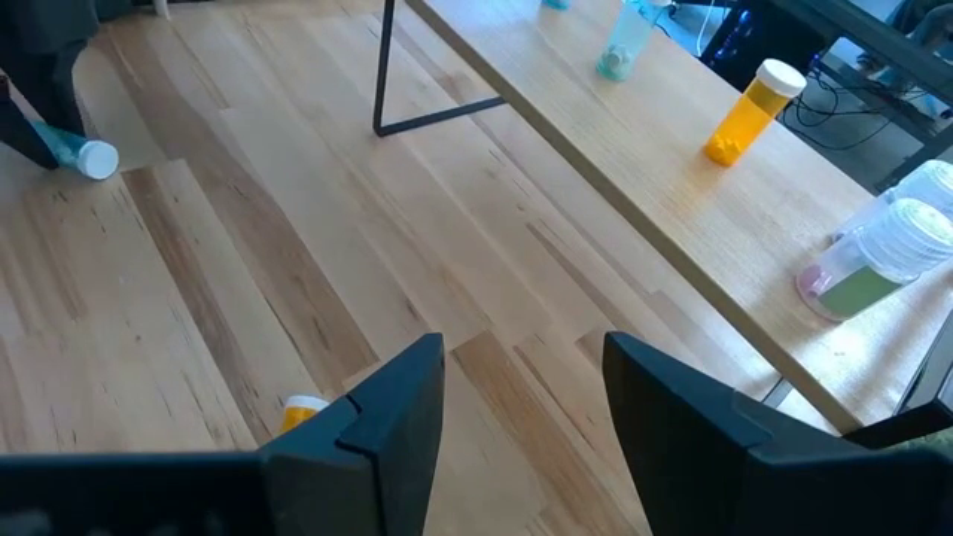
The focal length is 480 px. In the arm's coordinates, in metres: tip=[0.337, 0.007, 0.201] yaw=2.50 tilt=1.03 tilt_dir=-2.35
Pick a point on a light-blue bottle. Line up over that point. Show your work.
Light-blue bottle: at (633, 37)
Where the gripper would land: (421, 525)
Offset right in the picture ≈ 0.098 m
Offset up in the picture ≈ 0.269 m
Picture right, in the arm's axes = (cos(yaw), sin(yaw)) = (cos(2.50), sin(2.50)) = (-0.801, 0.598)
Picture up, in the arm's axes = (-sin(yaw), cos(yaw)) = (-0.598, -0.801)
Move = offset right * picture right + offset up * picture up = 0.098 * (-0.801, 0.598) + 0.269 * (-0.598, -0.801) = (-0.239, -0.157) m
Goal = tip + move = (0.337, 0.007) + (-0.239, -0.157) = (0.098, -0.150) m
Distance to move = sqrt((-0.239)^2 + (-0.157)^2) = 0.286 m
Lined up before the move (within 0.02 m)? 0.286 >= 0.02, so no
